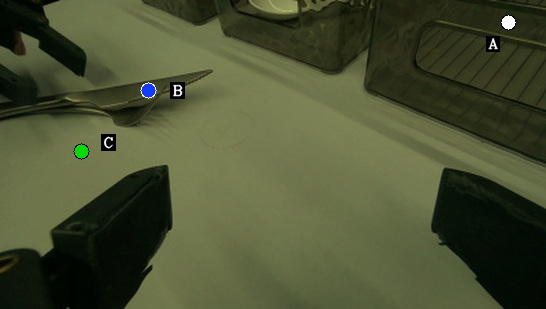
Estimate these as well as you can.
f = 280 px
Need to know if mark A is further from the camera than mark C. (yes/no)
no
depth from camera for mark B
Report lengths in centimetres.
21.9
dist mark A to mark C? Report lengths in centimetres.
27.5
